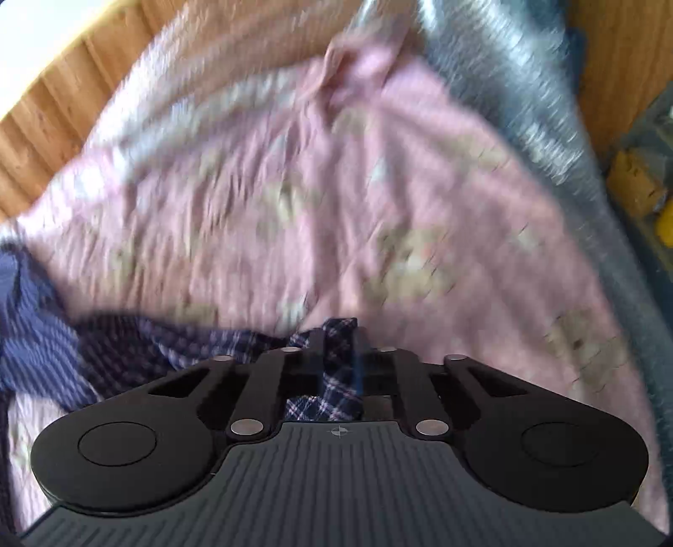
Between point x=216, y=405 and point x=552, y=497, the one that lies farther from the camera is point x=216, y=405.
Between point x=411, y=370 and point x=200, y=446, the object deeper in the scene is point x=411, y=370.
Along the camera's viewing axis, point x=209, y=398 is 0.06 m out.
